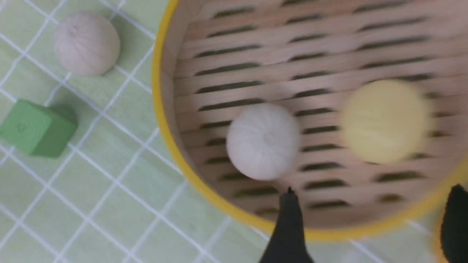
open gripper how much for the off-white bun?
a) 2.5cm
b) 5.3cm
b
